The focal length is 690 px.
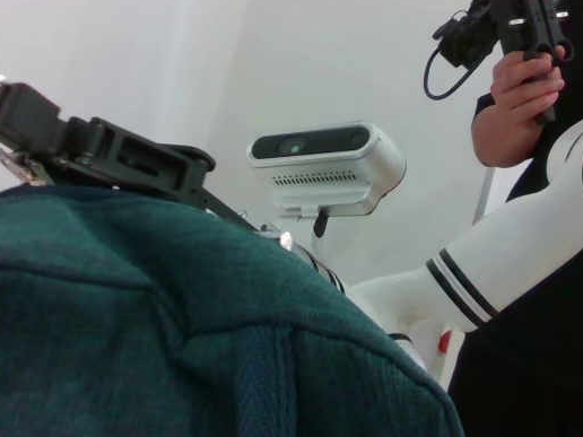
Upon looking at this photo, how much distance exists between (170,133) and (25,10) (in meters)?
0.52

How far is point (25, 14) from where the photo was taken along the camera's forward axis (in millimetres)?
729

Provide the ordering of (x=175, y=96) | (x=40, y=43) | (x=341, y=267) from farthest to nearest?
(x=341, y=267)
(x=175, y=96)
(x=40, y=43)

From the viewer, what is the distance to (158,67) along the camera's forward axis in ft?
3.64

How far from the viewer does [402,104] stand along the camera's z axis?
4.918ft

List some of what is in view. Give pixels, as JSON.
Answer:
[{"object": "hand controller", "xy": [515, 9]}]

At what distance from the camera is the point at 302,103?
149.0 cm

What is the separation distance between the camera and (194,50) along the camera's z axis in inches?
48.99

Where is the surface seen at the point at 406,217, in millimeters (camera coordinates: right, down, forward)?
(248, -2, 1487)

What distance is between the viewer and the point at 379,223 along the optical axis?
1.48 meters

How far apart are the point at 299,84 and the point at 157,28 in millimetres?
484

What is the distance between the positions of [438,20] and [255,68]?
413mm

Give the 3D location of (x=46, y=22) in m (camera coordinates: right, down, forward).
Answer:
(-0.270, -0.218, 0.771)

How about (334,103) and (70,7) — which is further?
(334,103)

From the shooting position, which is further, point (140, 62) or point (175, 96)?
point (175, 96)

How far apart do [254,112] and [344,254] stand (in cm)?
36.2

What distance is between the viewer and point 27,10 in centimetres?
73.2

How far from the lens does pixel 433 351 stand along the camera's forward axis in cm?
145.0
